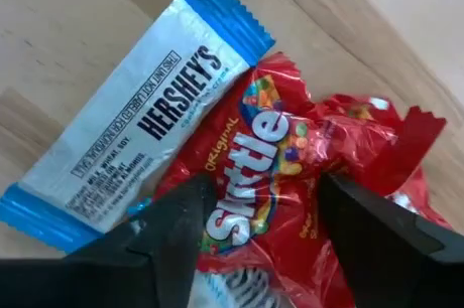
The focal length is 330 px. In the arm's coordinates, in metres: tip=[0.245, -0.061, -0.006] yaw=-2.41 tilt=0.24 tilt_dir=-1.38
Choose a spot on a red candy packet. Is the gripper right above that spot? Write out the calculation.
Red candy packet: pixel (269, 139)
Going straight down, the gripper lands at: (272, 191)
Gap right in the picture ≈ -0.002 m
Gap up in the picture ≈ 0.018 m
Picture right, in the arm's axes = (cos(yaw), sin(yaw)) = (cos(-2.41), sin(-2.41)) = (-0.744, -0.668)
Picture up, in the arm's axes = (-sin(yaw), cos(yaw)) = (0.668, -0.744)
Move = gap right · picture right + gap up · picture up = -0.002 · (-0.744, -0.668) + 0.018 · (0.668, -0.744) = (0.014, -0.012) m
Goal = tip + move = (0.245, -0.061) + (0.014, -0.012) = (0.259, -0.073) m
Distance to move = √(0.014² + (-0.012)²) = 0.018 m
Lined up (within 0.02 m)? 0.018 < 0.02, so yes
